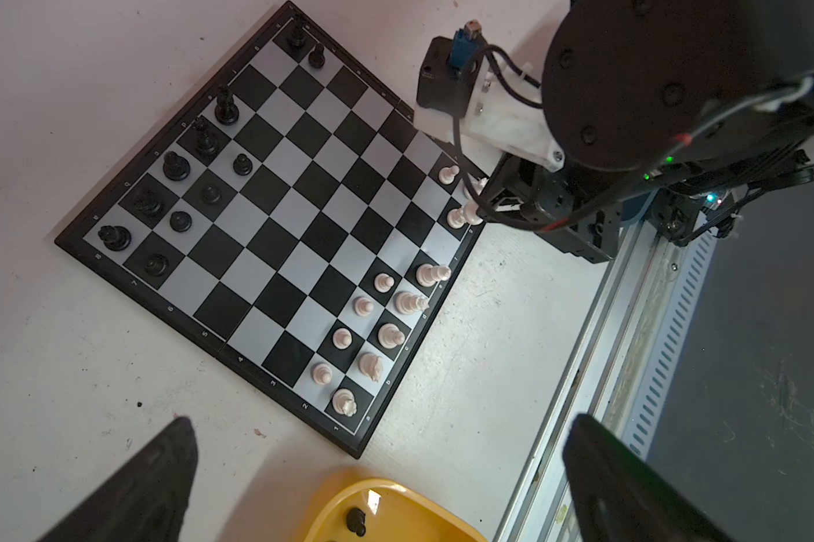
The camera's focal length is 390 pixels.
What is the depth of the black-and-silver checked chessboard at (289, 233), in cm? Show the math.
True size ~ 27.7 cm
Edges: (206, 350), (391, 92)
Size in the image = sqrt((391 - 206)**2 + (350 - 92)**2) = 317 px
Distance from the camera = focal length * true size / size in the image = 390 * 27.7 / 317 = 34.1 cm
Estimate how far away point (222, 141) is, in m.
0.336
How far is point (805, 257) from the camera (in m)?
0.578
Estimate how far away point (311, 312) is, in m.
0.332
